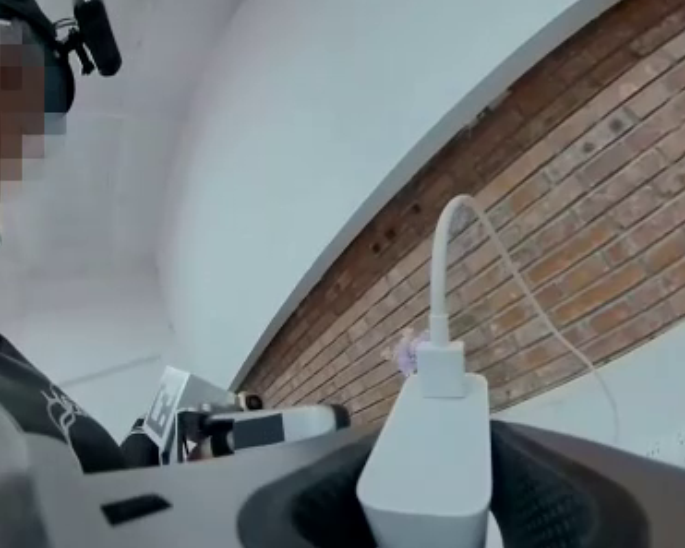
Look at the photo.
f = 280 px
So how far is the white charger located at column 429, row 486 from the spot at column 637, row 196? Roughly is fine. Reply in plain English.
They're about 70 cm apart.
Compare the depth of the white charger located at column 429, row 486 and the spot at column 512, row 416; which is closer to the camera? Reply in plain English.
The white charger located at column 429, row 486, by the look of it.
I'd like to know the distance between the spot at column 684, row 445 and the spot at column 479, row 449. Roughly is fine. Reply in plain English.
Somewhere around 38 cm.
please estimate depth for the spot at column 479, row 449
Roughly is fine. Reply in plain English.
Depth: 7 cm.
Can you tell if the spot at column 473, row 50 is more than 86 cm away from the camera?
No
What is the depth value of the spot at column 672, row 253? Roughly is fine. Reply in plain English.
The depth is 32 cm.
